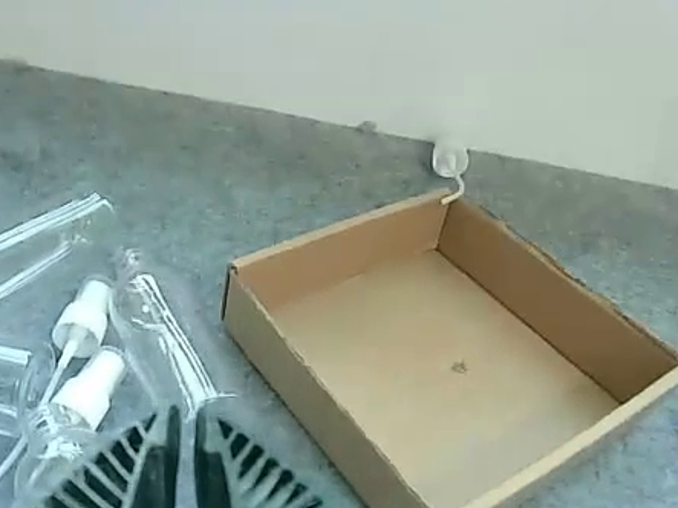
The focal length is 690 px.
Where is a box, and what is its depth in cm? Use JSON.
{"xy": [418, 354], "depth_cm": 35.9}
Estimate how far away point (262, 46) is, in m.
0.489
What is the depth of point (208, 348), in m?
0.350
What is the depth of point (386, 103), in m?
0.499
